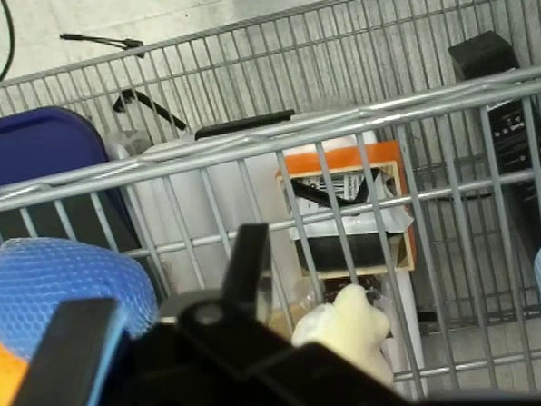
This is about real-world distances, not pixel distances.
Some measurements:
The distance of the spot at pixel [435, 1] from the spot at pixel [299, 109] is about 26 cm.
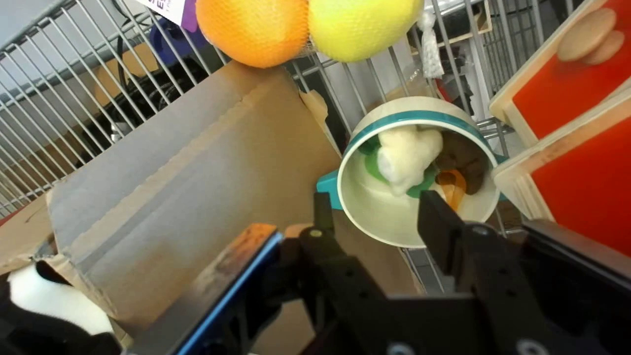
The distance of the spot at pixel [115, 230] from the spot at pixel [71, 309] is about 5 cm.
